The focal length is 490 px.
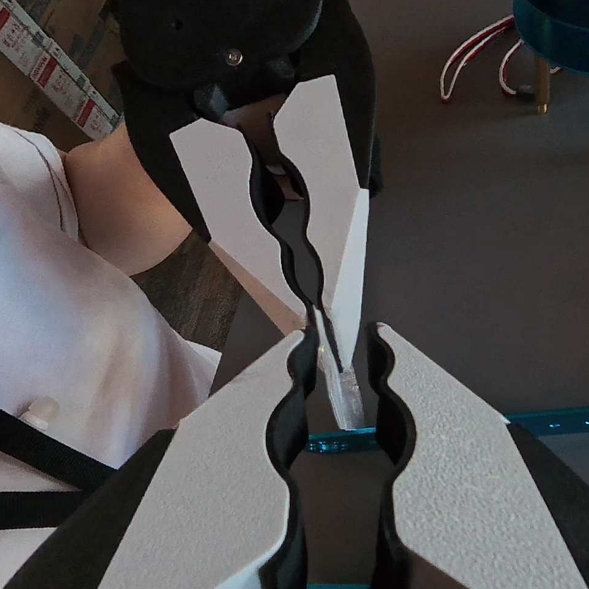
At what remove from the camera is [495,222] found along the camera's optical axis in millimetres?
230

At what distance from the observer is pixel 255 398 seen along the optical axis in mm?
102

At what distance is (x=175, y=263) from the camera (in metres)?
1.977

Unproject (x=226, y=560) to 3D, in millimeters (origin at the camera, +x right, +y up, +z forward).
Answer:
(-9, -38, 66)

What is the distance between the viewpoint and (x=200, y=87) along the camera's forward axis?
0.628 feet

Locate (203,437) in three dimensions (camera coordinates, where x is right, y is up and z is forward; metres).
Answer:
(-0.017, -0.028, 0.092)

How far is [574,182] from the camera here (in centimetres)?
22.2

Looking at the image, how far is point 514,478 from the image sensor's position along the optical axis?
7.5 cm

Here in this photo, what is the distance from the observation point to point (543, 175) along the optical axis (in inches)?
9.12

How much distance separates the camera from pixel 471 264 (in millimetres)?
224

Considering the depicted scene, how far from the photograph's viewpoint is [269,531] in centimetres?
7.0
